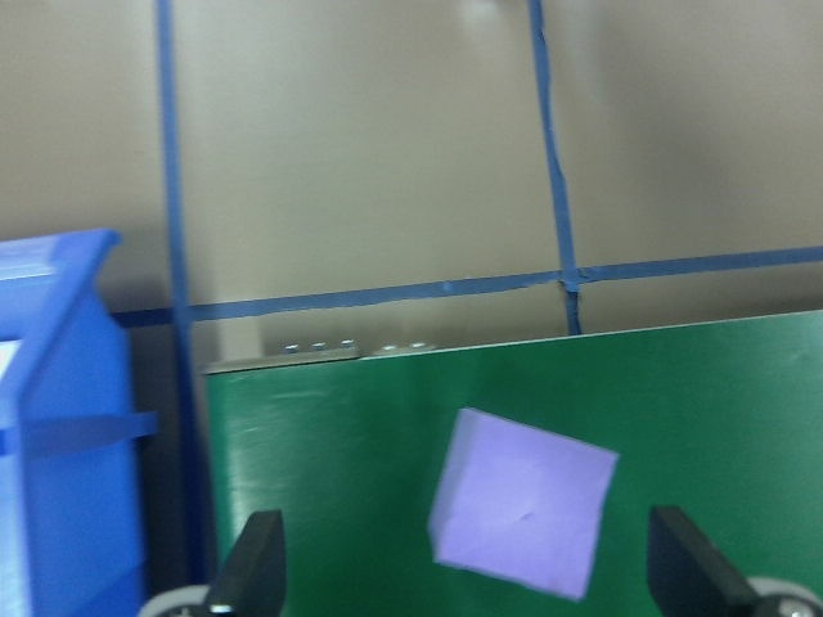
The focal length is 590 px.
1. In this image, is the purple block narrower than 200 mm? Yes or no?
yes
2. Distance, the purple block @ (521, 491) to the blue bin @ (72, 555)?
204 mm
